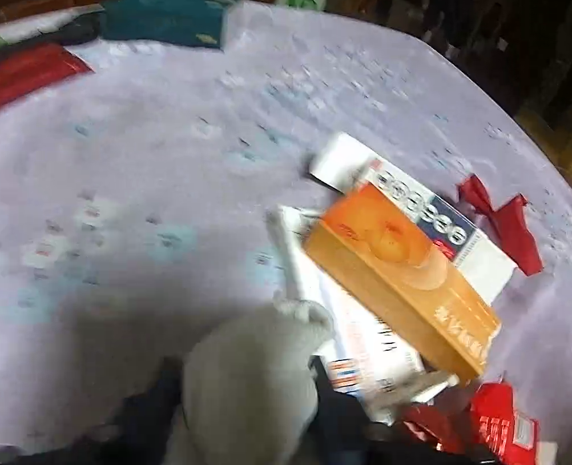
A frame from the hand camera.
Of the spot at (383, 146) and the orange box near (406, 272), the lower depth value goes to the orange box near (406, 272).
The extra depth of the spot at (6, 95) over the spot at (135, 429) is 0.15 metres.
The camera sees the white sock-like cloth near (252, 409) at a depth of 0.08 metres.
Measured in 3D, the distance from the orange box near (406, 272) to the white sock-like cloth near (252, 409) is 0.09 metres.
Looking at the spot at (530, 304) and the spot at (375, 245), what sits nearer the lens is the spot at (375, 245).
The depth of the spot at (23, 33) is 0.32 metres.
